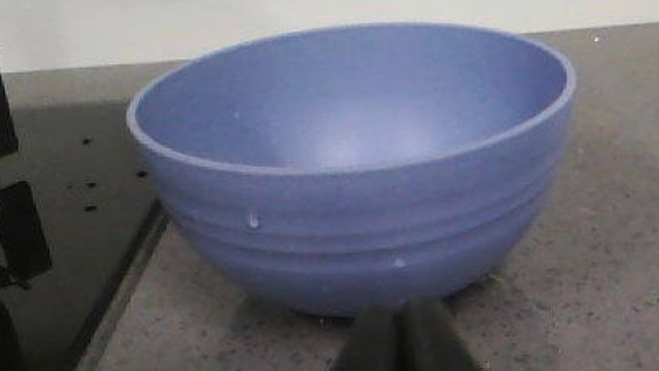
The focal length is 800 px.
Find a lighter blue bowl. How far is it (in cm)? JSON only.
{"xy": [290, 144], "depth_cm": 33.6}
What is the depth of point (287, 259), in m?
0.225
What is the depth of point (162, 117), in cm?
27.9
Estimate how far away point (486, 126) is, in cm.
32.5
